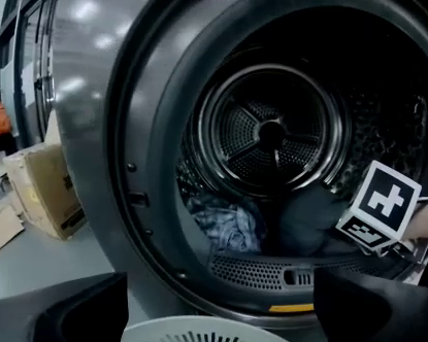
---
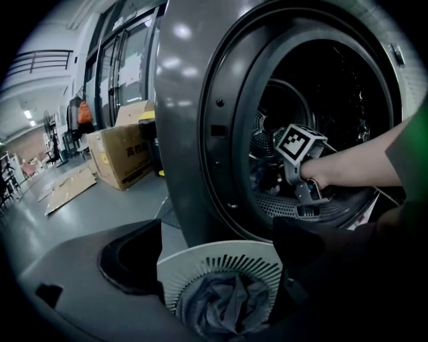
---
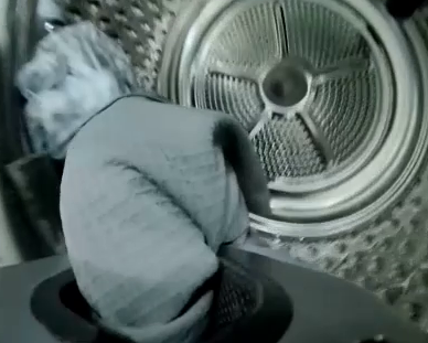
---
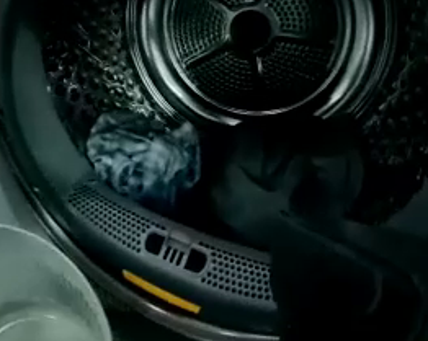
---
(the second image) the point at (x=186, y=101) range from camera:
93 mm
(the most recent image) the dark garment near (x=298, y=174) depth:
376 mm
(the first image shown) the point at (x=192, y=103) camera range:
107 mm
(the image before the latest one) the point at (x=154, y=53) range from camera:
321 mm
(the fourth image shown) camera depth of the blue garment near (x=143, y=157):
407 mm
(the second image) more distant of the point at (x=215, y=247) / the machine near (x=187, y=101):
the point at (x=215, y=247)
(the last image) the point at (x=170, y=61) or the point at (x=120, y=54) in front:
the point at (x=120, y=54)
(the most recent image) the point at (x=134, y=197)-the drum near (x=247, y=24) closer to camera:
the point at (x=134, y=197)
